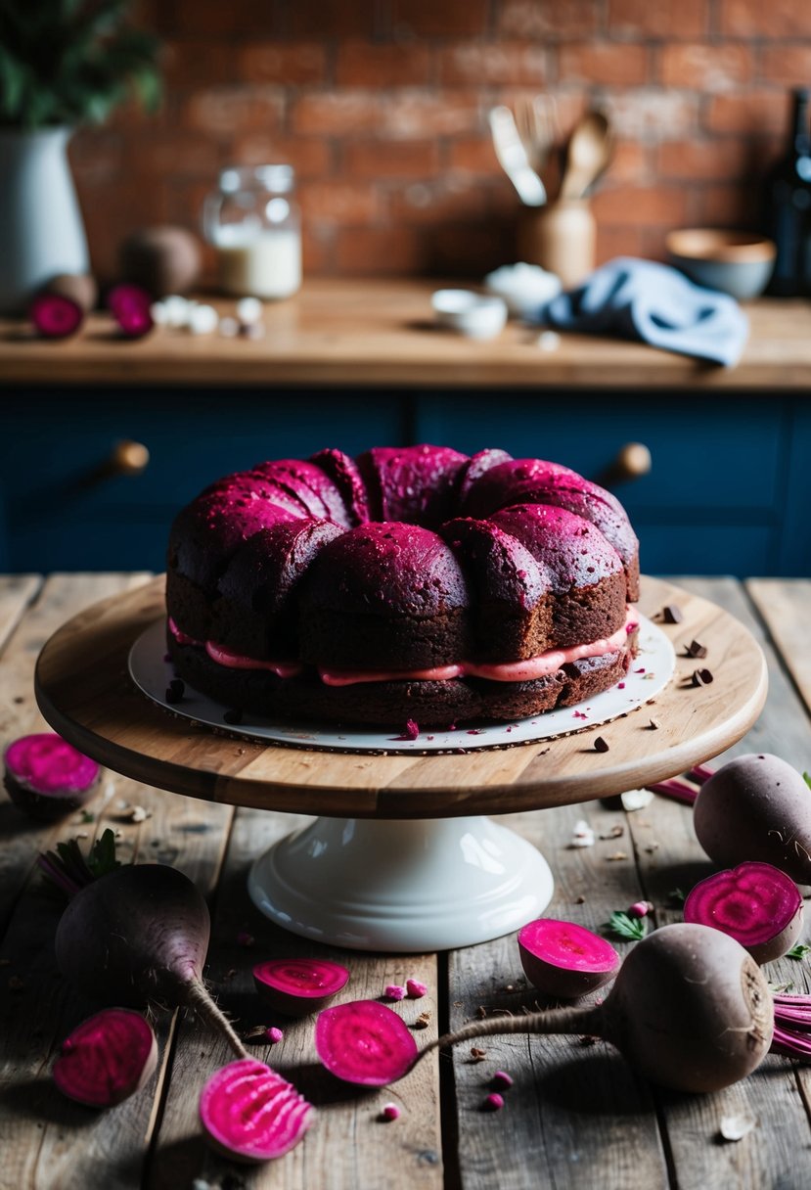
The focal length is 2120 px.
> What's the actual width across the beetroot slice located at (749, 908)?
~6 cm
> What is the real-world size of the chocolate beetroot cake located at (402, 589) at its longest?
~26 cm
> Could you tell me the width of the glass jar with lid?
~9 cm
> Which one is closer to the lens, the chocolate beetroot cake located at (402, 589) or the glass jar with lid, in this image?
The chocolate beetroot cake
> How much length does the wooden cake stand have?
~37 cm
